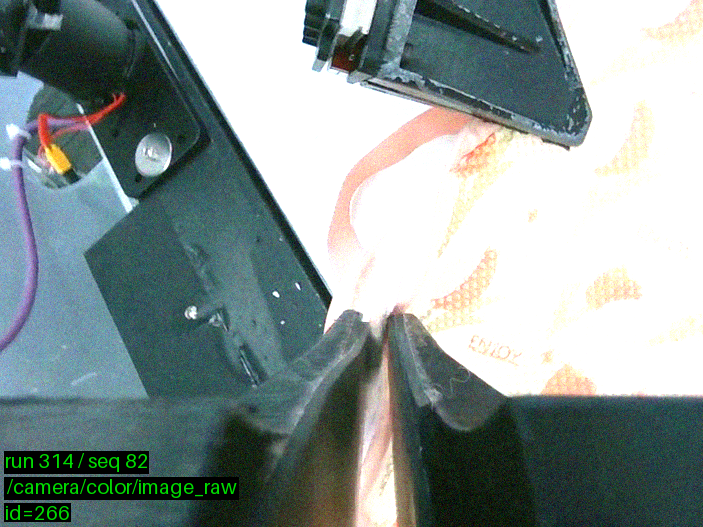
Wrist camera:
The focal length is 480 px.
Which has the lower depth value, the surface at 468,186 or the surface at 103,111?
the surface at 468,186
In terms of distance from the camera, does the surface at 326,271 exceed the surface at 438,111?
yes
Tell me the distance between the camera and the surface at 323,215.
~0.273 m
